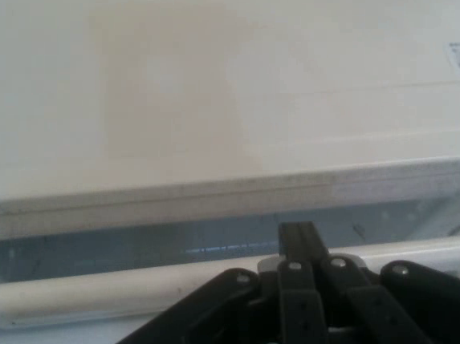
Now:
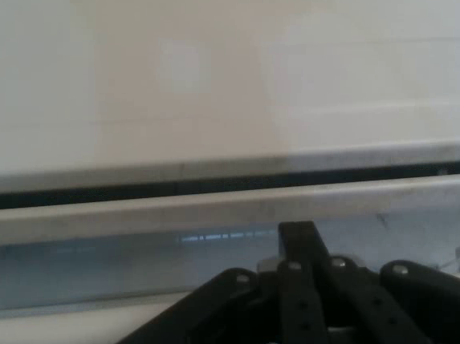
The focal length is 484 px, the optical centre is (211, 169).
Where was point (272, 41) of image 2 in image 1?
[248, 95]
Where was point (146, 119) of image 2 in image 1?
[157, 155]
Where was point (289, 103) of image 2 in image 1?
[260, 141]
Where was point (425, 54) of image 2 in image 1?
[360, 103]
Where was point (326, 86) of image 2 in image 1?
[287, 128]
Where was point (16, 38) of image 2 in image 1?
[62, 98]
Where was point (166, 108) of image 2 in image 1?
[171, 147]
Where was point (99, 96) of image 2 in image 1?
[123, 139]
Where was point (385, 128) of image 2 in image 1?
[329, 158]
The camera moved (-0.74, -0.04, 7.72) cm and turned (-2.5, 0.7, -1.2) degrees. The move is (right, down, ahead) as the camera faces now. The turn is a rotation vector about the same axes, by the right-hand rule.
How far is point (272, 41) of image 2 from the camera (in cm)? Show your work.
Same point in image 1: (248, 95)
Lens distortion: small
With the camera's turn undone = (248, 95) rotated by (2.5, -0.7, 1.2) degrees = (244, 74)
Shift in y = 74 - 41 = 33 px
Pixels from centre = 74 - 169 = -95 px
Depth = (focal length * move down - pixels from centre * move ahead) / shift = (484 * (-0.04) - (-95) * 7.72) / 33 = (-19.36 - (-733.4)) / 33 = 714.04 / 33 = 21.6 cm
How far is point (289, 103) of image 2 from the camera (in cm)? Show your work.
Same point in image 1: (260, 141)
Lens distortion: small
With the camera's turn undone = (260, 141) rotated by (2.5, -0.7, 1.2) degrees = (255, 121)
Shift in x = 255 - 289 = -34 px
Pixels from centre = 255 - 211 = 44 px
Depth = (focal length * move right - pixels from centre * move ahead) / shift = (484 * (-0.74) - 44 * 7.72) / (-34) = (-358.16 - 339.68) / (-34) = -697.84 / (-34) = 20.5 cm
